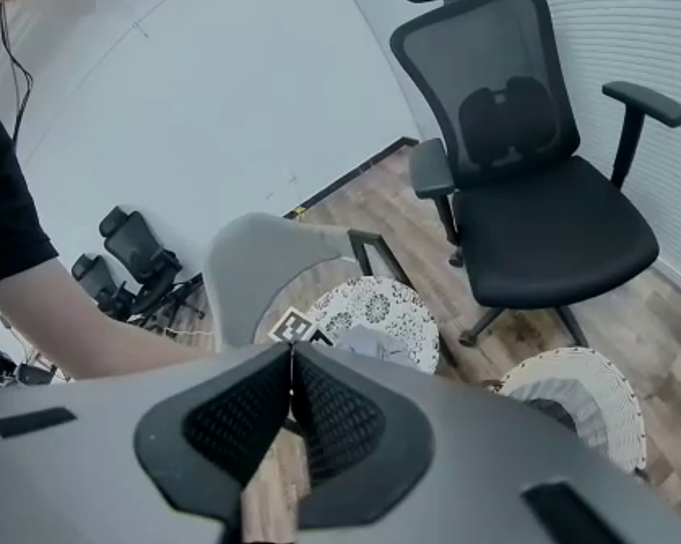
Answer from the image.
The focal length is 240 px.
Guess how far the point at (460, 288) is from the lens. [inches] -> About 43.5 inches.
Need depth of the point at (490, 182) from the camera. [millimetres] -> About 769 millimetres.
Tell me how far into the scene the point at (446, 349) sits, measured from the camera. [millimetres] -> About 977 millimetres.
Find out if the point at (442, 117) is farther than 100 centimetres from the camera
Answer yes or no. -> No.
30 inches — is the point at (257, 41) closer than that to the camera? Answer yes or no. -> No.
